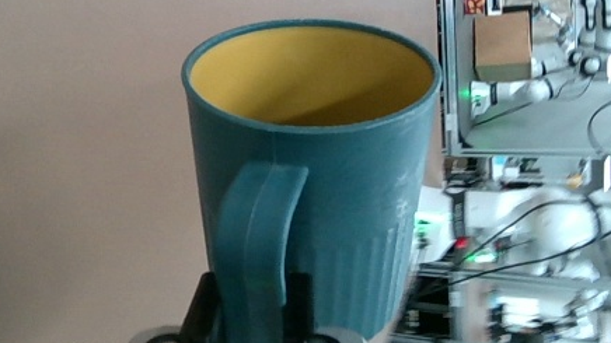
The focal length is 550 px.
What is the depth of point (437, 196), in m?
1.36
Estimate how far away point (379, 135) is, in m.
0.13
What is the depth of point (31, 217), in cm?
33.5
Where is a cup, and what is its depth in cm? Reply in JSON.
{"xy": [310, 112], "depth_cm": 20.6}
